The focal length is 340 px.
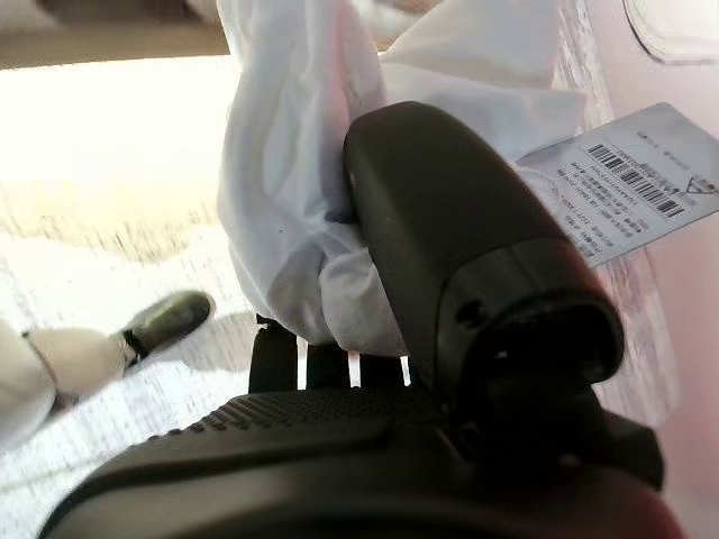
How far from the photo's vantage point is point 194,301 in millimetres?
668

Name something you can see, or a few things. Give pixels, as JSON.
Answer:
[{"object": "white garment", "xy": [292, 191]}, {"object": "paper tag", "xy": [630, 186]}]

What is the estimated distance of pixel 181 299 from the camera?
0.660 m

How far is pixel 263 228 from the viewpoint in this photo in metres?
0.098
